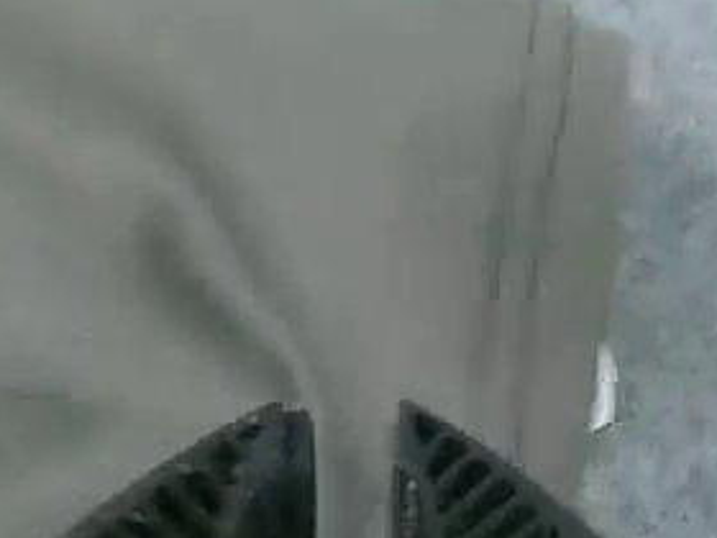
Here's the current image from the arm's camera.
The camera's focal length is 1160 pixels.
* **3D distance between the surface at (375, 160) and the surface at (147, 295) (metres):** 0.041
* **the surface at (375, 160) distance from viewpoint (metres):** 0.181
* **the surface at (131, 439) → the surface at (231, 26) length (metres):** 0.065
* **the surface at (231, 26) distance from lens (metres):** 0.182
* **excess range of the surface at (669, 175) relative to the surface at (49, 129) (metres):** 0.079
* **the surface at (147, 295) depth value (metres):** 0.178
